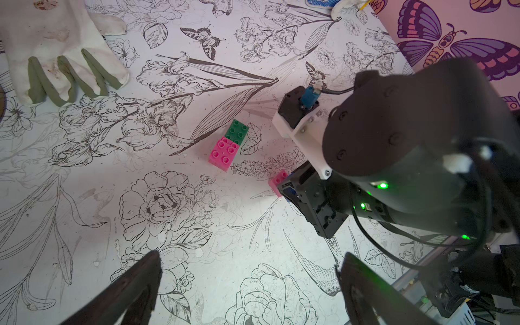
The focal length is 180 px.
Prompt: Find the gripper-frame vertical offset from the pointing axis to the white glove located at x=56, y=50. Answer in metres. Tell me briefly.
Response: Move the gripper 0.102 m up.

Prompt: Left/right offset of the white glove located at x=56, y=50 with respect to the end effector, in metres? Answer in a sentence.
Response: With respect to the gripper tips, the lateral displacement of the white glove located at x=56, y=50 is 0.314 m left.

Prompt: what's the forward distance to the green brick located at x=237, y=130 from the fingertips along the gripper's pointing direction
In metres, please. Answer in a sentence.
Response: In the pointing direction, the distance still to close between the jaws and the green brick located at x=237, y=130 is 0.242 m.

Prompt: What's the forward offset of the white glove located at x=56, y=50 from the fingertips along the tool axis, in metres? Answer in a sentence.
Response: The forward offset of the white glove located at x=56, y=50 from the gripper's fingertips along the gripper's pointing direction is 0.273 m.

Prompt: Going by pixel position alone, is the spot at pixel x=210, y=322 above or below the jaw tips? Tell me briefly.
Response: The spot at pixel x=210, y=322 appears below the jaw tips in the picture.

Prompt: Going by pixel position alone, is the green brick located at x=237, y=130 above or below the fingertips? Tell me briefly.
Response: In the picture, the green brick located at x=237, y=130 is above the fingertips.

